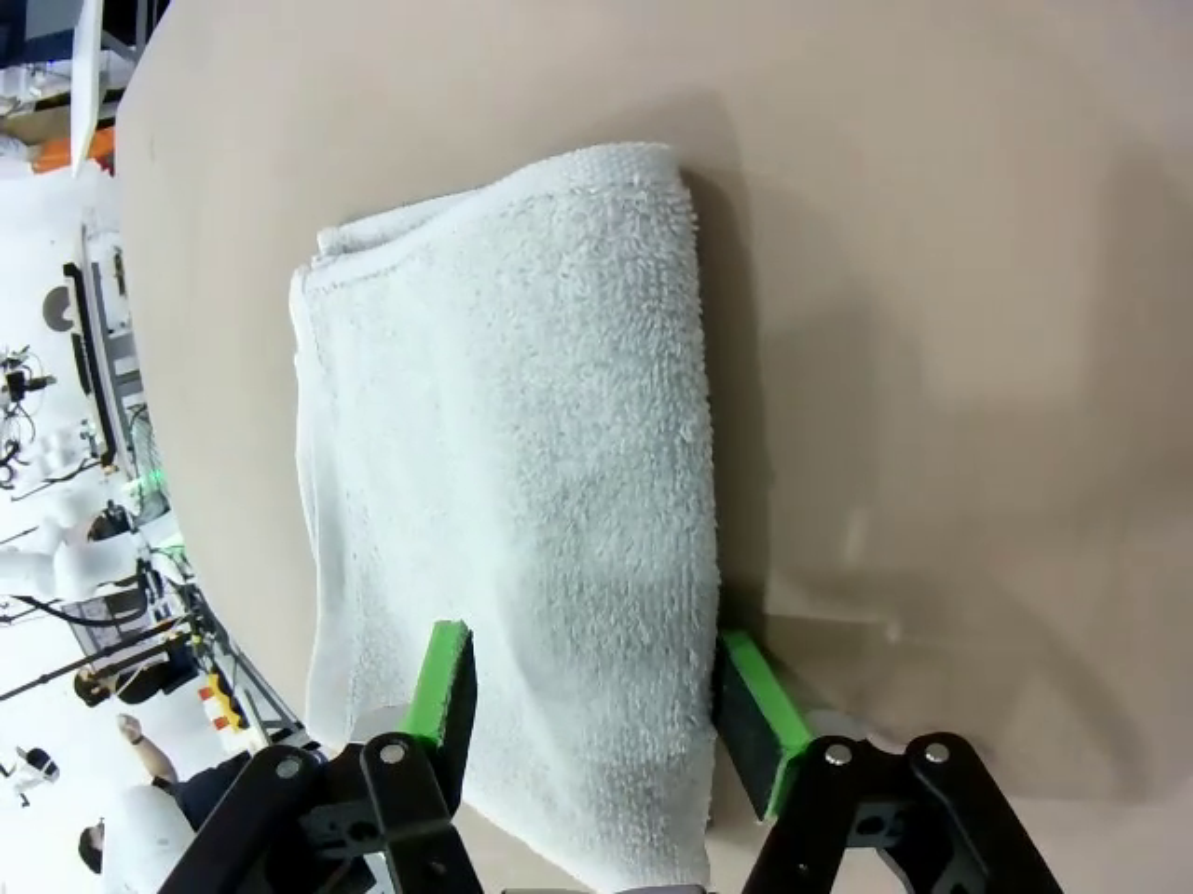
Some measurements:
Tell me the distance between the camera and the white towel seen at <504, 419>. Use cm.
I'd estimate 13.5 centimeters.
